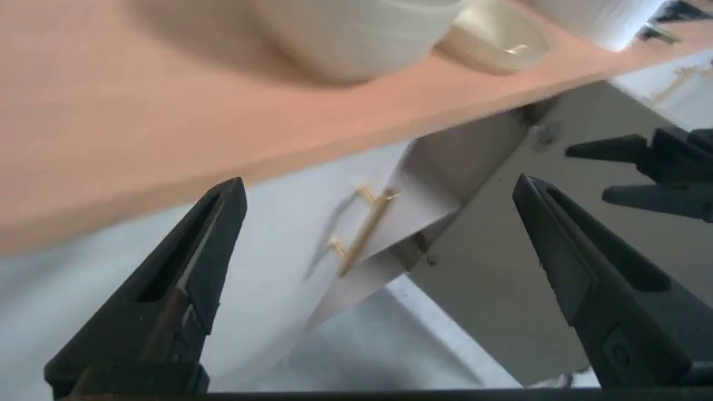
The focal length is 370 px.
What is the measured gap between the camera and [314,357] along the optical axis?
2.863 ft

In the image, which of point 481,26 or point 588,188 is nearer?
point 481,26

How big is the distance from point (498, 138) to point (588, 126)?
153mm

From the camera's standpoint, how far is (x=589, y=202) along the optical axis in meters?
0.587

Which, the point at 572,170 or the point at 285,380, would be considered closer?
the point at 572,170

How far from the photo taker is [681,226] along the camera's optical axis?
0.516 m

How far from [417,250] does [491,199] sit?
0.242 meters

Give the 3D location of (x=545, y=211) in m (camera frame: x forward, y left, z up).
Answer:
(0.114, -0.060, -0.002)

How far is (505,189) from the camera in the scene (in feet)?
2.273

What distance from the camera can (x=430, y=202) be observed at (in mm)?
684

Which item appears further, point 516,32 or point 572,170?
point 572,170

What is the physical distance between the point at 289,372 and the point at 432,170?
1.833 feet

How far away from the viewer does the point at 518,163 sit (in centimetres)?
66.1

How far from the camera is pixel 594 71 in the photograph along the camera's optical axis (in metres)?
0.418

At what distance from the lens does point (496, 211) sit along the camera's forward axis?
0.716m

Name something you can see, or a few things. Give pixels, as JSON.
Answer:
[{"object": "bowl", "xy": [357, 32]}]

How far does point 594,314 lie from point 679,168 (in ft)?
1.267

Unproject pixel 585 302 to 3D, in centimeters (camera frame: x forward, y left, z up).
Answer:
(9.3, -5.9, -2.5)
